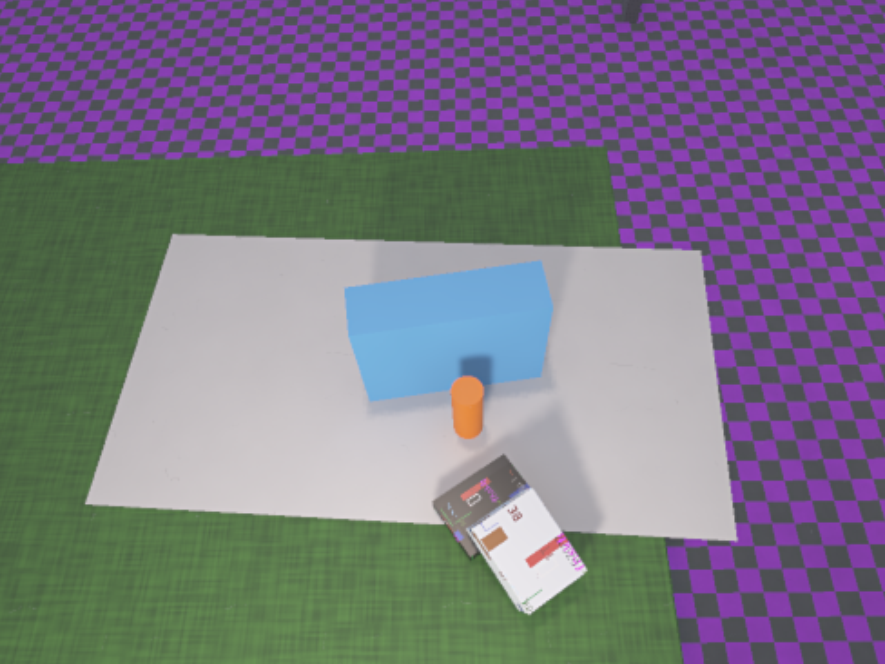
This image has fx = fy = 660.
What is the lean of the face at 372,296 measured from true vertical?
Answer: 90°
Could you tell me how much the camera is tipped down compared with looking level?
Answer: 58°
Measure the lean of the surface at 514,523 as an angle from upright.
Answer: 73°
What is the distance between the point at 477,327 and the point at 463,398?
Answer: 5.7 centimetres
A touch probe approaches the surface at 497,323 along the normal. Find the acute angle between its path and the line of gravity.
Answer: 89°
